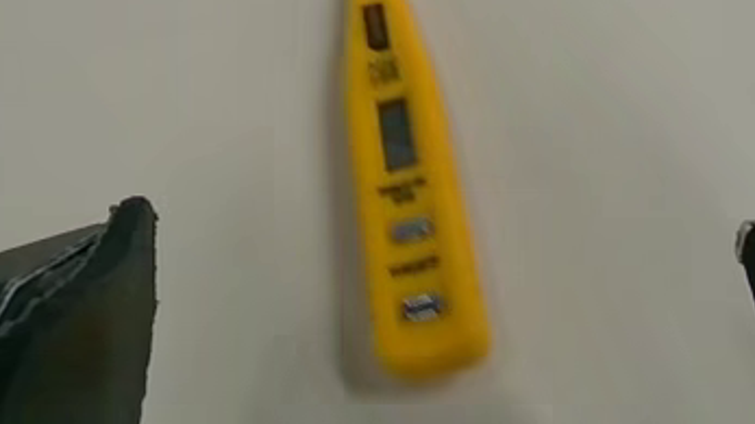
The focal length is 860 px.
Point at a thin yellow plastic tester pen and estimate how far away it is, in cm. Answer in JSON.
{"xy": [429, 322], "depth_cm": 14.1}
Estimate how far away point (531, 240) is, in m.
0.149
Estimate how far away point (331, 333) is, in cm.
14.4
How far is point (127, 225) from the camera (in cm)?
9.0
